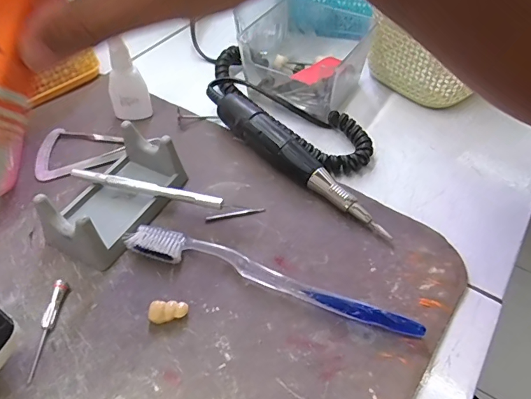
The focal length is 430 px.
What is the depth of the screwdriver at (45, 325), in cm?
24.6
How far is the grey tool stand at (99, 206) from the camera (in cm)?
29.9
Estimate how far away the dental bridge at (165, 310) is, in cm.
25.3
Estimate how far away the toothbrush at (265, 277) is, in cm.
26.7
